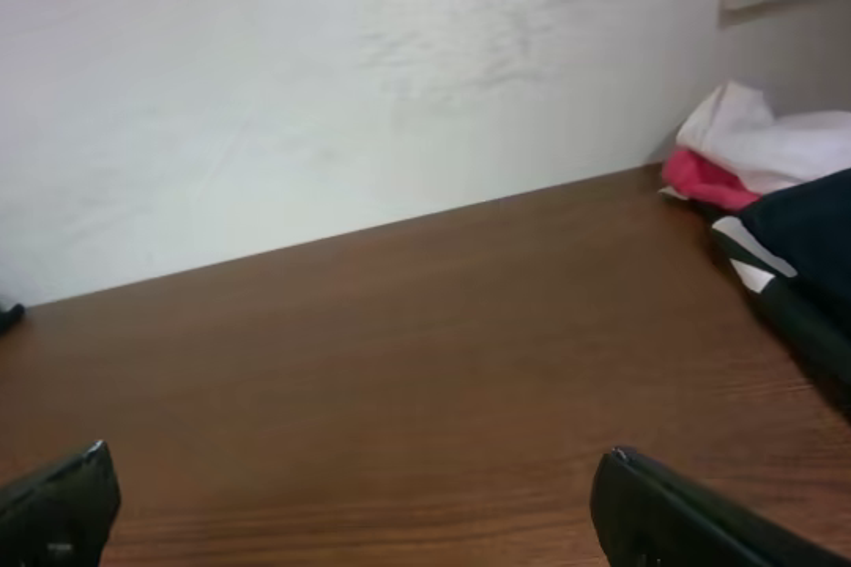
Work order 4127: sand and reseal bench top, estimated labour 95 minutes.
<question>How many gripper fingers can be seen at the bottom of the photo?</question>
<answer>Two</answer>
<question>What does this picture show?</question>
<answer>It shows a mostly bare brown wooden surface against a pale wall, with some cloth items piled on the right and a gripper's dark fingers at the bottom.</answer>
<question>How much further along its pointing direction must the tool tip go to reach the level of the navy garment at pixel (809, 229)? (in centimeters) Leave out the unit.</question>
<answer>24.9</answer>
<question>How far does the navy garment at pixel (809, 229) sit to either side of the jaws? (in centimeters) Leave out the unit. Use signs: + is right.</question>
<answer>+29.8</answer>
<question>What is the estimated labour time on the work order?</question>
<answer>The estimated labour time is 95 minutes.</answer>
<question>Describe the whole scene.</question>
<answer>A brown wood-grain surface stretches across the view and meets a pale wall at the back. A pile of fabric in white, pinkish red and dark colours lies on the right side. Two dark gripper fingers reach in from the bottom corners, and the middle of the surface is empty.</answer>
